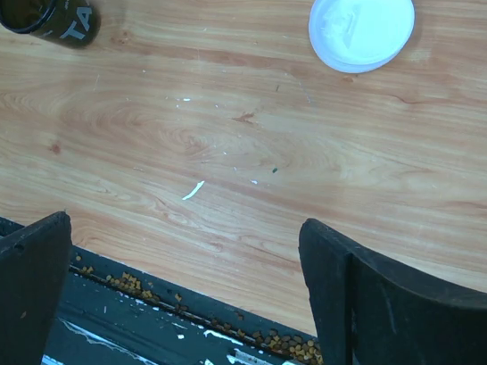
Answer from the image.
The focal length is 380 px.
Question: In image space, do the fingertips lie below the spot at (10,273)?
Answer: no

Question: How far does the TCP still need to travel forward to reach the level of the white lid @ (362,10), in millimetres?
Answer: 274

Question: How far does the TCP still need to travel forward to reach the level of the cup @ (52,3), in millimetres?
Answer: 317

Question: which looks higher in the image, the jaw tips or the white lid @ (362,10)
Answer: the white lid @ (362,10)

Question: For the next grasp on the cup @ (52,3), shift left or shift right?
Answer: left

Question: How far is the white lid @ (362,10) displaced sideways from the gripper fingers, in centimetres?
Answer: right: 16.1

